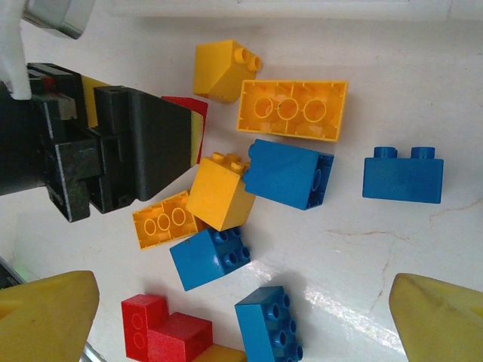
Input: In standard pixel coordinates, does the blue lego at pixel (x=267, y=324) have a larger x-coordinate than the blue block at pixel (x=413, y=179)?
Output: no
Input: To slip past the blue block at pixel (x=413, y=179) without contact, should the gripper travel along the left or right part of the frame?
Output: left
